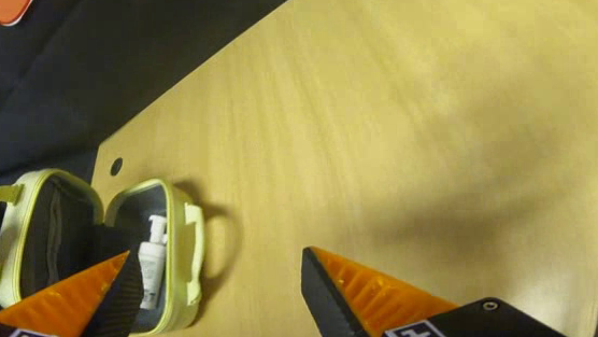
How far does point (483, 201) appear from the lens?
0.307 m

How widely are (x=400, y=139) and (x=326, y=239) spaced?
153 millimetres

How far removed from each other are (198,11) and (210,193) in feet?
1.151

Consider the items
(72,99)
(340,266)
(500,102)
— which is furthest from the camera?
(72,99)

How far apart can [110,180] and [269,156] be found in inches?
18.44

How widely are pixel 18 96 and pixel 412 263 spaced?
77.1 cm

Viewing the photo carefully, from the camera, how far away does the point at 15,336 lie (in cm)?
6.1

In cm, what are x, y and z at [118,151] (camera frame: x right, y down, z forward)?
(-42.7, -3.6, 74.6)

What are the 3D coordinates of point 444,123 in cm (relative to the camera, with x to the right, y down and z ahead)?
(16.4, -4.8, 35.7)

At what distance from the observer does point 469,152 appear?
1.086 feet

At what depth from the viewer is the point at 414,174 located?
0.363 m

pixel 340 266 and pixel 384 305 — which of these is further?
pixel 340 266

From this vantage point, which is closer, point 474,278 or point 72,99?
point 474,278

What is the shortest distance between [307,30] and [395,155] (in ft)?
0.966

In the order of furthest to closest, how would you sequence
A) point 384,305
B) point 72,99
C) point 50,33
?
point 72,99, point 50,33, point 384,305

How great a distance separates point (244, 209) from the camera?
19.32 inches

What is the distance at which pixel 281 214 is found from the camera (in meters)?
0.452

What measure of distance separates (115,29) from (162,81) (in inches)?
7.19

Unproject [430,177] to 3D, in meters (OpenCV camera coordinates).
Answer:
(0.141, 0.015, 0.350)

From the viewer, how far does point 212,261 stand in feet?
1.590

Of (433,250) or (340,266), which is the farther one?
(433,250)

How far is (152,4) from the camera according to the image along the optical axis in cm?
46.5

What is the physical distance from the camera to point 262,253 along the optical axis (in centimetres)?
44.7
